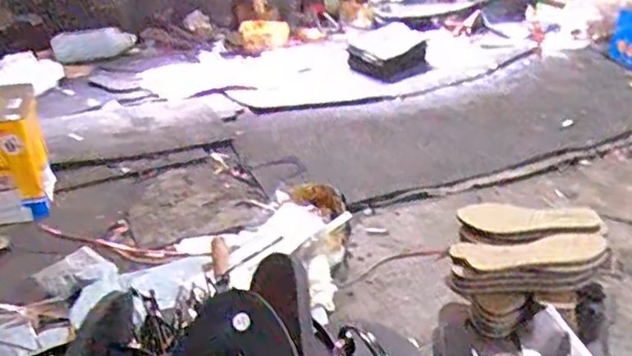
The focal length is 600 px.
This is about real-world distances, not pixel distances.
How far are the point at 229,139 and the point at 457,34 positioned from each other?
44.94 inches

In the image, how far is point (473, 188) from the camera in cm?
145.6

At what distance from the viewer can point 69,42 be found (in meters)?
2.098

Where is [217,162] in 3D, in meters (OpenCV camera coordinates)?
(-0.253, -0.039, 1.555)

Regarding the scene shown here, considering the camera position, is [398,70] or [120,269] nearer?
[120,269]

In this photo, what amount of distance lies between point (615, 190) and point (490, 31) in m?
1.109

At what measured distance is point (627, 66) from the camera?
195.1 centimetres

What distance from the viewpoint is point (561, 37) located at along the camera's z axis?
221.8cm

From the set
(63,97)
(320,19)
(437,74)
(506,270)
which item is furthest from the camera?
(320,19)

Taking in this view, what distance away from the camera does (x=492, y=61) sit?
215.7 cm

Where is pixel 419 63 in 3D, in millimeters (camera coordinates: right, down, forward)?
(376, -414, 2179)

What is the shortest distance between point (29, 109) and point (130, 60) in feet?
3.761

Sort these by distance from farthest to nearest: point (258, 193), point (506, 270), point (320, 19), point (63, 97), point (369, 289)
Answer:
1. point (320, 19)
2. point (63, 97)
3. point (258, 193)
4. point (369, 289)
5. point (506, 270)

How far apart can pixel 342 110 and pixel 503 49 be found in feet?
2.724

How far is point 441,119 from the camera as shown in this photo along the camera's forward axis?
70.32 inches

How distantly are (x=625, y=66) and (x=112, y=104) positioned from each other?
5.320 feet

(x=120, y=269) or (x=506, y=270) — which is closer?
(x=506, y=270)

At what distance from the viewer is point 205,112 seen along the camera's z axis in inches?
69.19

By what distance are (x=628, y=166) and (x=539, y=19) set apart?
1011 mm

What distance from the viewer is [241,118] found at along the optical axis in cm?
172.0

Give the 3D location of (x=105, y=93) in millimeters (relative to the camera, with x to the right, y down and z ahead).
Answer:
(-663, -265, 1897)

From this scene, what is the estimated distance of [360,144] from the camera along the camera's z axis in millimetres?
1706
